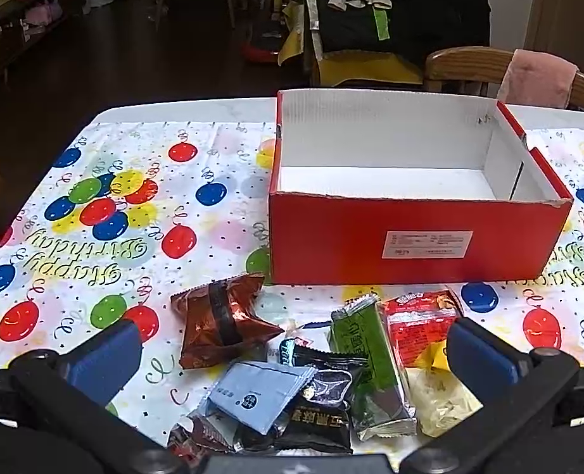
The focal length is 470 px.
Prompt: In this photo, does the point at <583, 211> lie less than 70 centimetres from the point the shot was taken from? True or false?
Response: true

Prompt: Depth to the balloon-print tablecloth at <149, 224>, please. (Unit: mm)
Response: 527 millimetres

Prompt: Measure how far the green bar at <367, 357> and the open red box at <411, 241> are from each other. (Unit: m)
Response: 0.119 metres

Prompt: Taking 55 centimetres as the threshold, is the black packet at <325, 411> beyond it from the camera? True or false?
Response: false

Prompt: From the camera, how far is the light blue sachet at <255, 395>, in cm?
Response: 32.9 centimetres

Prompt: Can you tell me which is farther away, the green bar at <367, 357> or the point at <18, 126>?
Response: the point at <18, 126>

